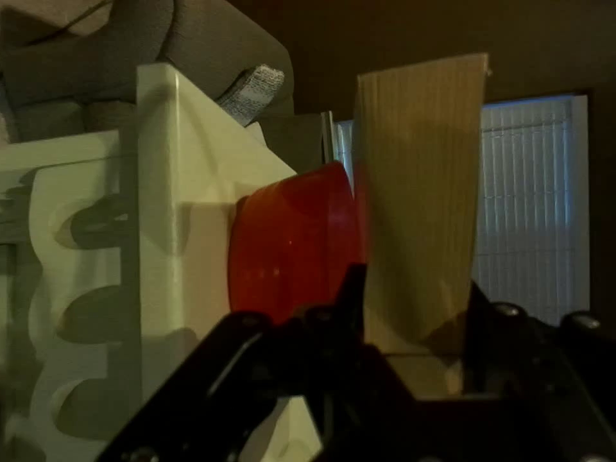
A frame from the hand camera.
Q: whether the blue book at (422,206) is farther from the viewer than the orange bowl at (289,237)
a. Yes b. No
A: b
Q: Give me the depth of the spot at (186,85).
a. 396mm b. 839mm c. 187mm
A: c
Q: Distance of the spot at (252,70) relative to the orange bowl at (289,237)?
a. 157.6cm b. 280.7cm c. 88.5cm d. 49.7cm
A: a
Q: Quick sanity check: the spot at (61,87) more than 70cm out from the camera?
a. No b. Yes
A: b
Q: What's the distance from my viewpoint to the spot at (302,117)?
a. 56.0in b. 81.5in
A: b
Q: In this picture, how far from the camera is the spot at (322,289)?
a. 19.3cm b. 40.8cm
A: a
